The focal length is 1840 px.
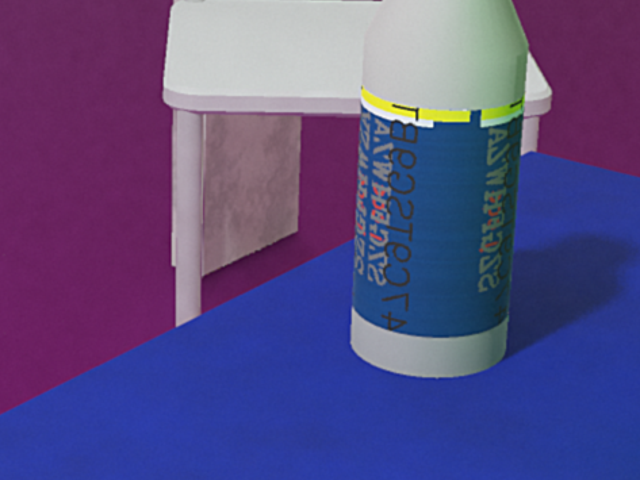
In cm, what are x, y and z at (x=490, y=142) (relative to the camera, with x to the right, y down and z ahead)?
(5.6, -3.2, 60.5)

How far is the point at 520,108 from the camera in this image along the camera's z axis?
613mm

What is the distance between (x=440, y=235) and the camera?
0.61m

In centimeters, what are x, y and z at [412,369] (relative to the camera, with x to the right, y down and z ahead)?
(3.2, 4.5, 63.2)

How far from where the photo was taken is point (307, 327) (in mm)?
667

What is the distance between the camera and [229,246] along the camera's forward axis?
2.75 metres

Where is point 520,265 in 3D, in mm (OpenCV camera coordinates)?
(79, 10, 729)

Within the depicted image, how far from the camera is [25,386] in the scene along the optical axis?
2.36 metres

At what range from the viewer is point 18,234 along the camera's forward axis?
112.00 inches

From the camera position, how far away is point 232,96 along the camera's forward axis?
2.03 m

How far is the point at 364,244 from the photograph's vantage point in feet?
2.07

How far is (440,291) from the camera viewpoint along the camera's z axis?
0.62 meters
